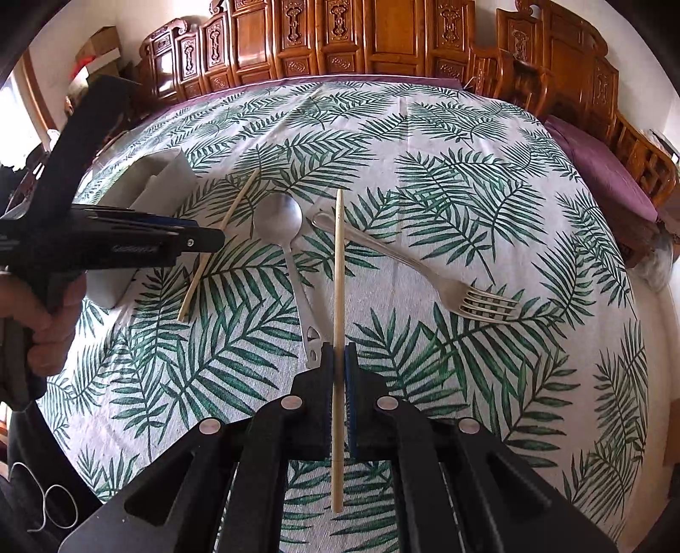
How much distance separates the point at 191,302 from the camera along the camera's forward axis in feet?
0.624

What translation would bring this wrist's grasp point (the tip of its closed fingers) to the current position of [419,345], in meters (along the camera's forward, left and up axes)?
(0.029, -0.050, 0.000)

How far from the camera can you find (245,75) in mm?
966

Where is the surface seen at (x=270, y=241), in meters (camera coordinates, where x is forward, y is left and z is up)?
(0.214, 0.058, 0.039)

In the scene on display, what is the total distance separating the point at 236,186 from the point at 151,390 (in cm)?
22.6

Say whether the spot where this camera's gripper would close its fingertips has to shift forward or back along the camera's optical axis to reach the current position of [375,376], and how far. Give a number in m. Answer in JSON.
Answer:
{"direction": "back", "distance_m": 0.032}

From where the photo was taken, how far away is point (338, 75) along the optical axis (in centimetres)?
85.1

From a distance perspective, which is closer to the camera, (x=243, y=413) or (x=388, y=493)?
(x=388, y=493)

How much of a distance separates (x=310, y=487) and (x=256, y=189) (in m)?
0.270

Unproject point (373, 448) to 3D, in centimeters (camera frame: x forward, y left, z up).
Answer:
(6.7, -1.0, -4.8)

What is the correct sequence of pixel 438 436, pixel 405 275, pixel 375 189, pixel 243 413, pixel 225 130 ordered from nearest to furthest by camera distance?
pixel 438 436 < pixel 243 413 < pixel 405 275 < pixel 375 189 < pixel 225 130

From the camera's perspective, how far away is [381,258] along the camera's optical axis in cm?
19.5

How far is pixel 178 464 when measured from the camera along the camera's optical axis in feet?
0.162

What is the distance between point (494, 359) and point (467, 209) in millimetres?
140

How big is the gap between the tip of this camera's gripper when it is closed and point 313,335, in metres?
0.042

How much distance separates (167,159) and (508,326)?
41.3 centimetres

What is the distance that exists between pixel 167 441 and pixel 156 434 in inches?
0.47

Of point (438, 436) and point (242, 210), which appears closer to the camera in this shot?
point (438, 436)

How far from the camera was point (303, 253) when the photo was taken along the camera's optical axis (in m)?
0.204

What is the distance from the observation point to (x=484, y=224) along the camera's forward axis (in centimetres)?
20.6

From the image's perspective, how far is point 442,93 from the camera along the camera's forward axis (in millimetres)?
397

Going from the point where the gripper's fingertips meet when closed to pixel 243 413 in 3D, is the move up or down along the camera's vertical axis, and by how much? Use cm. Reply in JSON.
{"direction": "down", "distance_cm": 4.3}

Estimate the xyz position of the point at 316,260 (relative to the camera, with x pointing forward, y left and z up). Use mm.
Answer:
(199, 16, 20)

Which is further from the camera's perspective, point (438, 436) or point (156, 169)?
point (156, 169)

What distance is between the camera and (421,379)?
0.146m

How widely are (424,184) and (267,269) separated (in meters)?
0.172

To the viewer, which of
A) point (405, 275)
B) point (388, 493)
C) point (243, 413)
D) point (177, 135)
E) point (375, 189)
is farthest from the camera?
point (177, 135)
